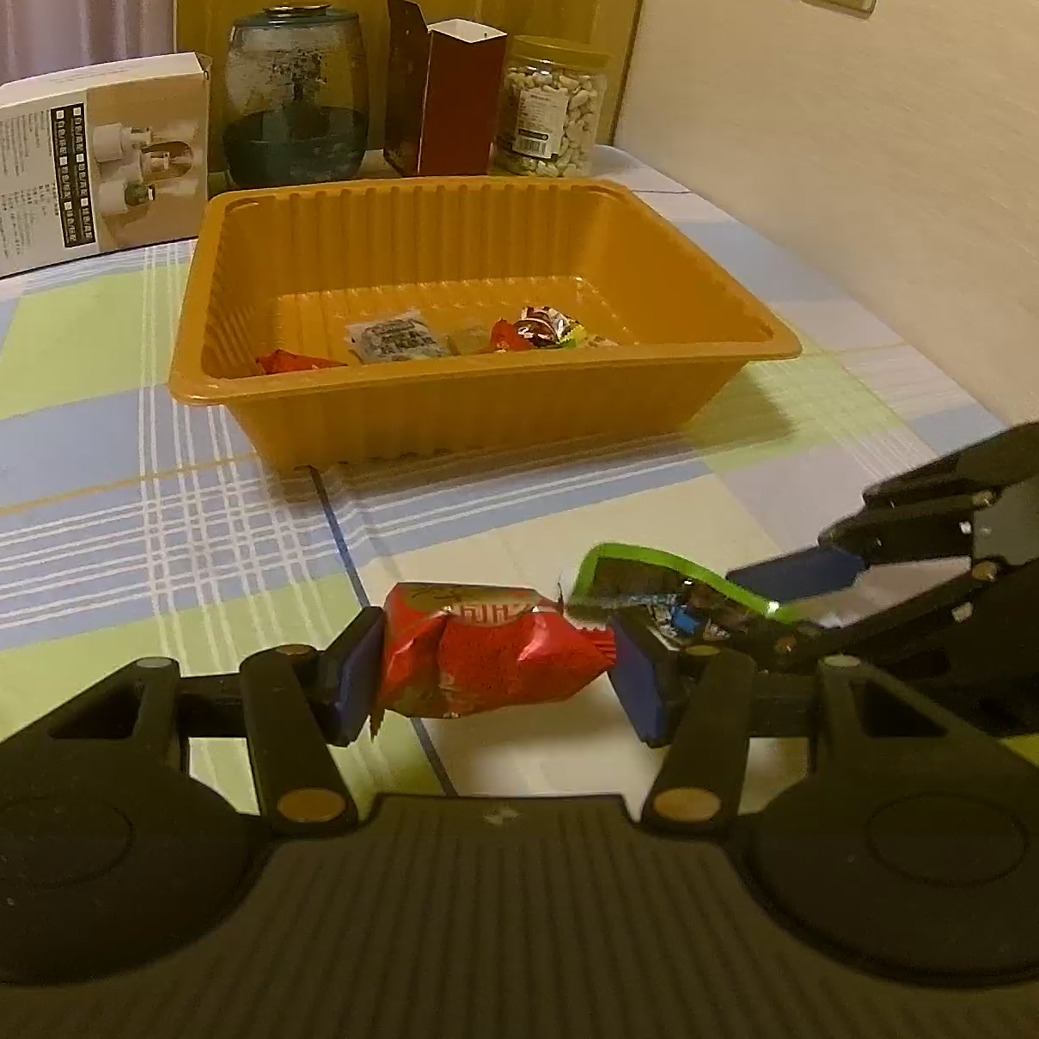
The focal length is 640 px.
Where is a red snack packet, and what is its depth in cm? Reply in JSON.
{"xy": [461, 649], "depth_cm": 13.4}
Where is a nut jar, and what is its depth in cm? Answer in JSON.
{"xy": [557, 78], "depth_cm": 51.2}
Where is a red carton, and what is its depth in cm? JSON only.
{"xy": [442, 67], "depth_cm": 44.4}
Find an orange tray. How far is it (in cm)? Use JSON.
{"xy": [299, 265], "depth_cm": 36.3}
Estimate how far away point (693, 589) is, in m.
0.201
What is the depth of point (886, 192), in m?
0.429
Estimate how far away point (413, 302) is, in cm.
37.7
